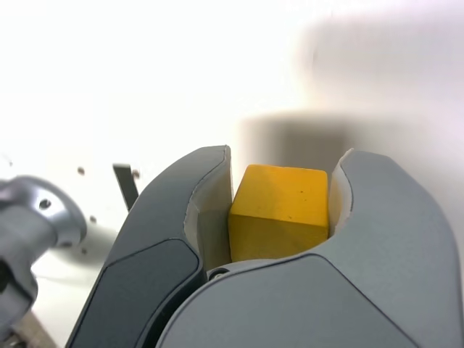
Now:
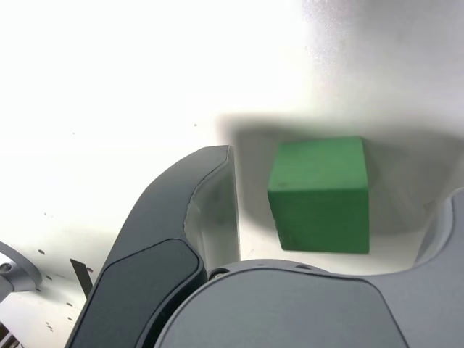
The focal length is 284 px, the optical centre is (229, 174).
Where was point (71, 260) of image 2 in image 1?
[114, 167]
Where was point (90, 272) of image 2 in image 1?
[136, 177]
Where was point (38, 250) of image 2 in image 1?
[78, 170]
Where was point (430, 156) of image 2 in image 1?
out of view
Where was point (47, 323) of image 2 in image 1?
hidden
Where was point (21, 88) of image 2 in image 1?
out of view
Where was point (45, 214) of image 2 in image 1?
[78, 89]
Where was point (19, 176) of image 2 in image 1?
[45, 32]
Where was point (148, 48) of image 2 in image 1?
out of view
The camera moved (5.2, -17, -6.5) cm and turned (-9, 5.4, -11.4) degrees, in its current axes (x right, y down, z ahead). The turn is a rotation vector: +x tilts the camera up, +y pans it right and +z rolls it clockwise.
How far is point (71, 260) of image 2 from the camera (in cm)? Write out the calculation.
Same point in image 1: (114, 167)
Lens distortion: small
With the camera's turn undone = (114, 167) rotated by (9, -5.4, 11.4) degrees = (87, 94)
Parallax in y = 94 − 260 = -166 px
Pixels from centre = 94 − 174 = -80 px
Depth = (focal length × move down − pixels from centre × move ahead) ÷ parallax = (284 × (-17) − (-80) × (-6.5)) ÷ (-166) = (-4828 − 520) ÷ (-166) = -5348 ÷ (-166) = 32.2 cm
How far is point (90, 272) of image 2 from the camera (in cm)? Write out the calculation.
Same point in image 1: (136, 177)
Lens distortion: small
With the camera's turn undone = (136, 177) rotated by (9, -5.4, 11.4) degrees = (110, 109)
Parallax in y = 109 − 272 = -163 px
Pixels from centre = 109 − 174 = -65 px
Depth = (focal length × move down − pixels from centre × move ahead) ÷ parallax = (284 × (-17) − (-65) × (-6.5)) ÷ (-163) = (-4828 − 422.5) ÷ (-163) = -5250.5 ÷ (-163) = 32.2 cm
